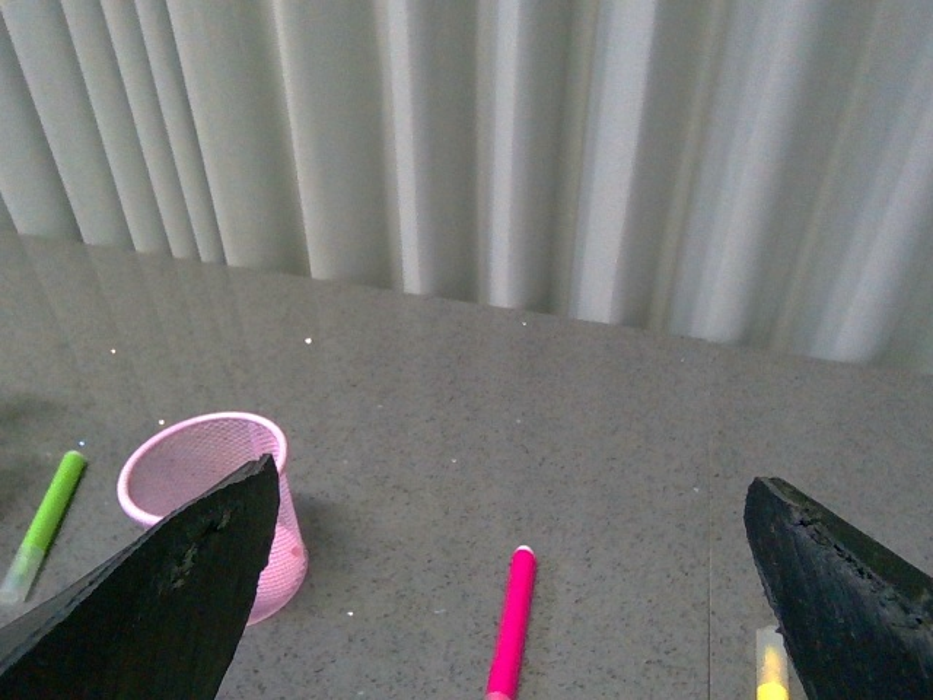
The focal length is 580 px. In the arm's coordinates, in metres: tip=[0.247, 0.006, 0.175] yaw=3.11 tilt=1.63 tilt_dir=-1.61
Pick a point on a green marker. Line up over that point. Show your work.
Green marker: pixel (50, 514)
Spot straight below the gripper: below the image
Gap right in the image ≈ -0.314 m
Gap up in the image ≈ 0.239 m
Image right, in the arm's axes = (cos(yaw), sin(yaw)) = (cos(3.11), sin(3.11)) = (-1.000, 0.032)
Image up, in the arm's axes = (-sin(yaw), cos(yaw)) = (-0.032, -1.000)
Move = gap right × image right + gap up × image up = -0.314 × (-1.000, 0.032) + 0.239 × (-0.032, -1.000) = (0.306, -0.249) m
New position = tip + move = (0.247, 0.006) + (0.306, -0.249) = (0.553, -0.243) m
Length of the move = √(0.306² + (-0.249)²) = 0.395 m
Lined up before the move (within 0.02 m)? 0.395 ≥ 0.02, so no
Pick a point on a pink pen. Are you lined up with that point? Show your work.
Pink pen: pixel (506, 662)
Spot straight below the gripper: below the image
Gap right in the image ≈ 0.007 m
Gap up in the image ≈ 0.129 m
Image right, in the arm's axes = (cos(yaw), sin(yaw)) = (cos(3.11), sin(3.11)) = (-1.000, 0.032)
Image up, in the arm's axes = (-sin(yaw), cos(yaw)) = (-0.032, -1.000)
Move = gap right × image right + gap up × image up = 0.007 × (-1.000, 0.032) + 0.129 × (-0.032, -1.000) = (-0.011, -0.129) m
New position = tip + move = (0.247, 0.006) + (-0.011, -0.129) = (0.236, -0.123) m
Length of the move = √((-0.011)² + (-0.129)²) = 0.129 m
Lined up (within 0.02 m)? 0.129 ≥ 0.02, so no
